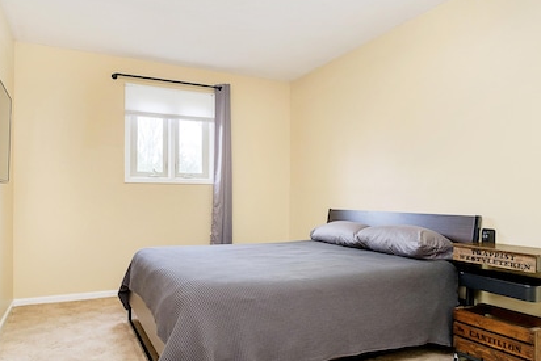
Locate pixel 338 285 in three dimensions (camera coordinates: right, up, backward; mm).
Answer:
(385, -622, -2129)

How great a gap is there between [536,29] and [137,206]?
3703 millimetres

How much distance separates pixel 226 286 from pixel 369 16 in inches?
105

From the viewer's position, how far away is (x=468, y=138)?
289cm

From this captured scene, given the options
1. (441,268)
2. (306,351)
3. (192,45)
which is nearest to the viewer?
(306,351)

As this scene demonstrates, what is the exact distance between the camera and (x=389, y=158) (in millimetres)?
3503

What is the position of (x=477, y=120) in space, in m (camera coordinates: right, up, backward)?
(1.48, 0.43, -2.84)

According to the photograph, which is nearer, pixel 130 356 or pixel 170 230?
pixel 130 356

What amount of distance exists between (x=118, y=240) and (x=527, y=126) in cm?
372

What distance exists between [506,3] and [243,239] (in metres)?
3.30

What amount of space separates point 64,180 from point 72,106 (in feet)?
2.59

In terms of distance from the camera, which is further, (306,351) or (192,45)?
(192,45)

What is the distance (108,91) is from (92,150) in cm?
68

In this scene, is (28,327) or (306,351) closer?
(306,351)

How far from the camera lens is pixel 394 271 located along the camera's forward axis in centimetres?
239

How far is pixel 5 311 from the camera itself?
2843 mm

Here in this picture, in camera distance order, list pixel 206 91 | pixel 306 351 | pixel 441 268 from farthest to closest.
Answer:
1. pixel 206 91
2. pixel 441 268
3. pixel 306 351

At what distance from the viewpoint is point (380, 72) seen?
3.65 meters

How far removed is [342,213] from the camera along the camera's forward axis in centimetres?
394

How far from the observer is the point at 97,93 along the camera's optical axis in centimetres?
374

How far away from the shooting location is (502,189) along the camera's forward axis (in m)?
2.67

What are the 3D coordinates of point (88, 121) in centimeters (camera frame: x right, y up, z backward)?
(-198, 64, -368)

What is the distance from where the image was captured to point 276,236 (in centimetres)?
480
